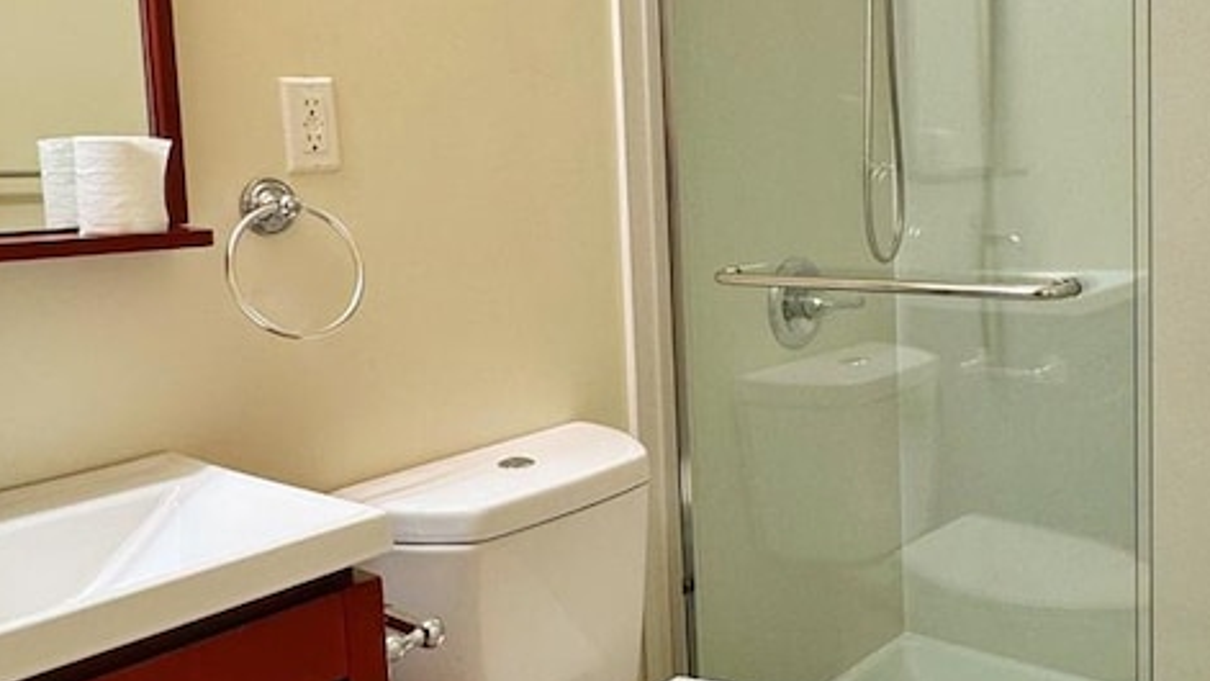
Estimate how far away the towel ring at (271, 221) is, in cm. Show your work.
Endpoints: (289, 181), (289, 343)
Physical size ~ 18.3 cm
Apparent size = 343 - 181 = 162 px
Focal length ~ 1140 px
Depth = focal length * physical size / apparent size = 1140 * 18.3 / 162 = 128.8 cm
